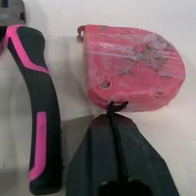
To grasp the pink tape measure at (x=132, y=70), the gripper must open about 5.5 cm.
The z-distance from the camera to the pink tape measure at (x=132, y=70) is 10.3 cm.
